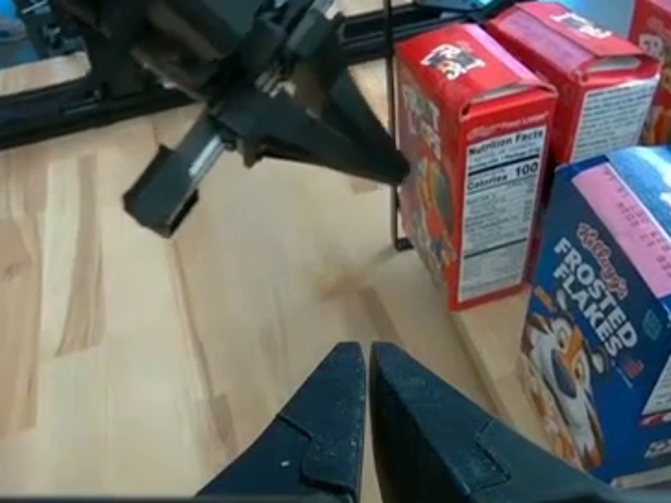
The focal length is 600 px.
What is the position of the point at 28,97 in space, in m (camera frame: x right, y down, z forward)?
(-0.307, -0.154, 0.594)

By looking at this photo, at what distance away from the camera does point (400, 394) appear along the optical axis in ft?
0.267

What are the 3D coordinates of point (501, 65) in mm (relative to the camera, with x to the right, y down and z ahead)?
(70, -78, 257)

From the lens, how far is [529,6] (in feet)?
0.958

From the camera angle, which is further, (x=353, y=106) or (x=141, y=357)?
(x=141, y=357)

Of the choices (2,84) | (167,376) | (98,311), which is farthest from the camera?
(2,84)

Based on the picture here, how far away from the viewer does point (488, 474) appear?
61 millimetres

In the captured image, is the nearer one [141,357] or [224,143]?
[224,143]

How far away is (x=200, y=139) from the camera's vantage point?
0.884 ft

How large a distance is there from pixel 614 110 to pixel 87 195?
1.333 ft

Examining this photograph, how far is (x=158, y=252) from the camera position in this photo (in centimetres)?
44.0

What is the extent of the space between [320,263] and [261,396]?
0.364 feet

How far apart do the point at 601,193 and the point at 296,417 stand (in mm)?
153

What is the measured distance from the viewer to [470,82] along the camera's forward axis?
0.822ft

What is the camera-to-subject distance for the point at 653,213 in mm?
181

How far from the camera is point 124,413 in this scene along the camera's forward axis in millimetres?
339

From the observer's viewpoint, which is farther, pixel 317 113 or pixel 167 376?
pixel 167 376

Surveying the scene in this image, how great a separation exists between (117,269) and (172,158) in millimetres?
202

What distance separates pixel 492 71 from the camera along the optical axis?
25.5 centimetres

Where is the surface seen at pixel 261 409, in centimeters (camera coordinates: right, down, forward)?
(-4.2, 8.9, 33.5)

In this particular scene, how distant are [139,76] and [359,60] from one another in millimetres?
222

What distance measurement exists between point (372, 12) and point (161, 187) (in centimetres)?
51.0

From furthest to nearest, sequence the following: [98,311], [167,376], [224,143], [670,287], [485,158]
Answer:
[98,311] → [167,376] → [224,143] → [485,158] → [670,287]
